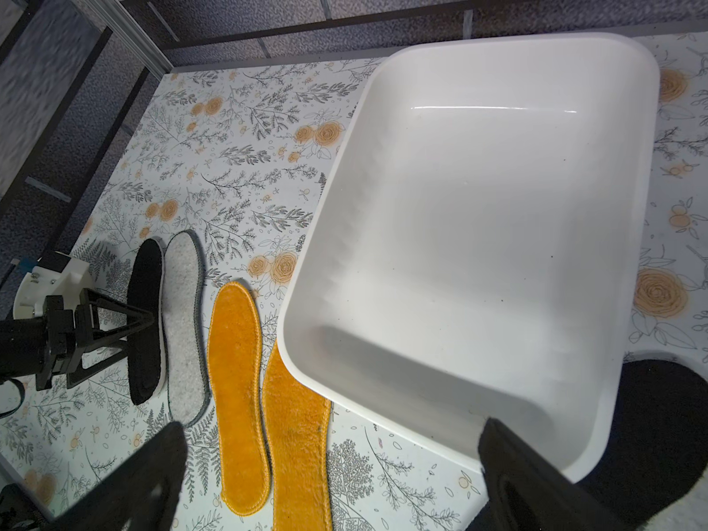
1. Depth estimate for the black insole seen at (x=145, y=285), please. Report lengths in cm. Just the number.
42
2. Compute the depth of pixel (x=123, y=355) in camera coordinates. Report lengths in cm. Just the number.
38
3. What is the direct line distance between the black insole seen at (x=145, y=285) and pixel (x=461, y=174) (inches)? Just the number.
18
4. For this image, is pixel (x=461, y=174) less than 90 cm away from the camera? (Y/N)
Y
